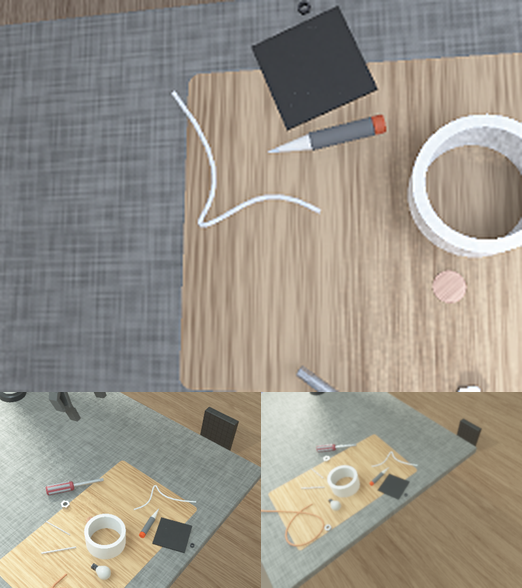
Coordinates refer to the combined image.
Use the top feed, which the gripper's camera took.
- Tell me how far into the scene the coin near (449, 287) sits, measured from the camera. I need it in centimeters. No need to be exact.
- It's roughly 40 cm from the lens.
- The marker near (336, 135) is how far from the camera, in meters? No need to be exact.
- It's about 0.42 m away.
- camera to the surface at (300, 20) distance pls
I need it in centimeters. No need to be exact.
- 46 cm, roughly.
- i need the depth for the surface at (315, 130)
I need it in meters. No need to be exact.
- 0.43 m, roughly.
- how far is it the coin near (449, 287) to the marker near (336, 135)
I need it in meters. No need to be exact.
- I get 0.14 m.
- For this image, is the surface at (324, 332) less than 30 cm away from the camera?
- No.
